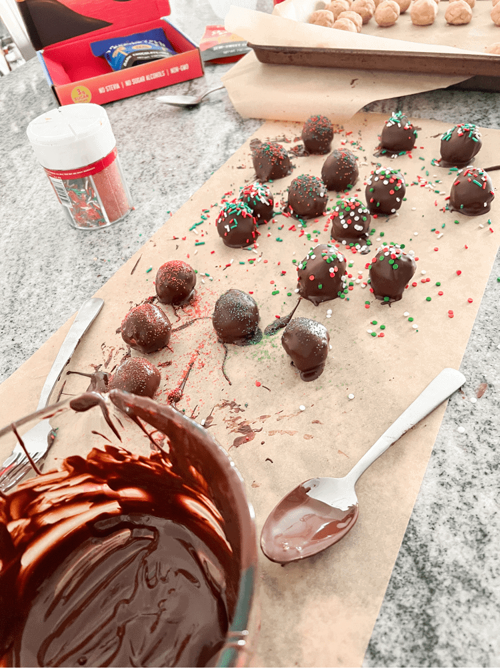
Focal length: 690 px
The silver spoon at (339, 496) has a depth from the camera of fifteen inches.
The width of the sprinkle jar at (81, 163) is two inches.
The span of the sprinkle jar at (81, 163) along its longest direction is four inches.
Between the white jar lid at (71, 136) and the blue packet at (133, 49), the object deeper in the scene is the blue packet.
